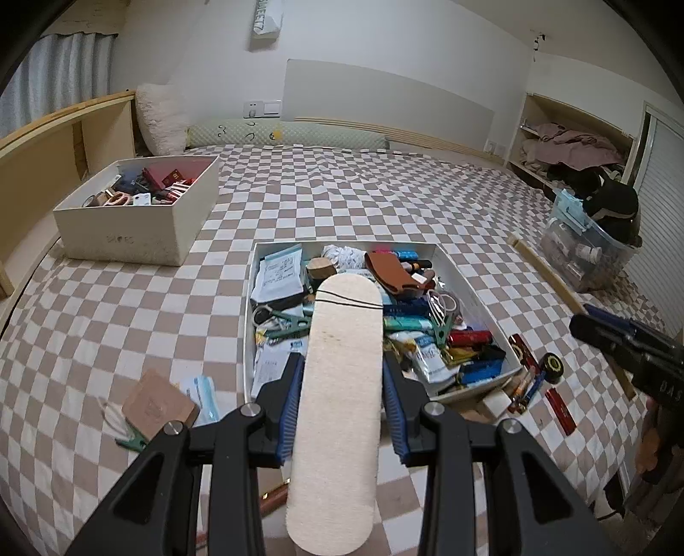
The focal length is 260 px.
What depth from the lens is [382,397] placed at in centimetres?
9.9

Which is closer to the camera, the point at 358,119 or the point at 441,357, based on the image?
the point at 441,357

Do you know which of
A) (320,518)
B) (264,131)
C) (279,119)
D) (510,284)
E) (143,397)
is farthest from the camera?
(279,119)

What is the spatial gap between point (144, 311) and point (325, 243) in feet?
0.955

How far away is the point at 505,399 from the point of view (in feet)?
0.844

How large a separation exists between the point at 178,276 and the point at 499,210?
0.951 m

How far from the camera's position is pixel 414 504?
179 millimetres

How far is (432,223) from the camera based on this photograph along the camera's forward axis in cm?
59.7

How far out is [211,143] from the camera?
85.4 cm

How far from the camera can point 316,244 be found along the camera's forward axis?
1.304 ft

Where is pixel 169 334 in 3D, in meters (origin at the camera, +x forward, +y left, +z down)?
(0.280, 0.216, 0.052)

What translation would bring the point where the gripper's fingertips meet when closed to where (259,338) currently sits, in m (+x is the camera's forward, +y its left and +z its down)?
(0.146, 0.087, 0.015)

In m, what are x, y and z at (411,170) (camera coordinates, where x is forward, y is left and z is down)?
(0.902, -0.274, -0.472)

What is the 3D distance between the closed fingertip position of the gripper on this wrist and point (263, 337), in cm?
16.3

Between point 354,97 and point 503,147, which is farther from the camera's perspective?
point 503,147

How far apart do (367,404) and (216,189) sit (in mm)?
596

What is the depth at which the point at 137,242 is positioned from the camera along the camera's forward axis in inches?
13.08

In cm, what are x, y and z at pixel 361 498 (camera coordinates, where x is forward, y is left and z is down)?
(7.2, -0.8, 7.3)

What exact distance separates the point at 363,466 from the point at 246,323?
0.217 meters

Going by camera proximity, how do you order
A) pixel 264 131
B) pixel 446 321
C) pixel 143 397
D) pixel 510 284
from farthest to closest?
pixel 264 131 > pixel 510 284 > pixel 446 321 > pixel 143 397

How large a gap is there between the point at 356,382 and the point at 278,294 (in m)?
0.224

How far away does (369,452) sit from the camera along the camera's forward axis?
83 millimetres

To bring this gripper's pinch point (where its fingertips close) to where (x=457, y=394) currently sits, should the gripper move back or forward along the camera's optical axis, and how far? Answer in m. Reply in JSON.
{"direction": "forward", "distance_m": 0.100}

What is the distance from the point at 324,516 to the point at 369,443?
0.033 meters

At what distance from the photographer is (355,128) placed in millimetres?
1072

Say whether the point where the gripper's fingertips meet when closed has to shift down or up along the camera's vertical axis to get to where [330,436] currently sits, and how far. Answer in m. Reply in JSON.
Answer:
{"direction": "down", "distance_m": 0.018}

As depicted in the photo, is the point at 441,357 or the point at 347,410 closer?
the point at 347,410
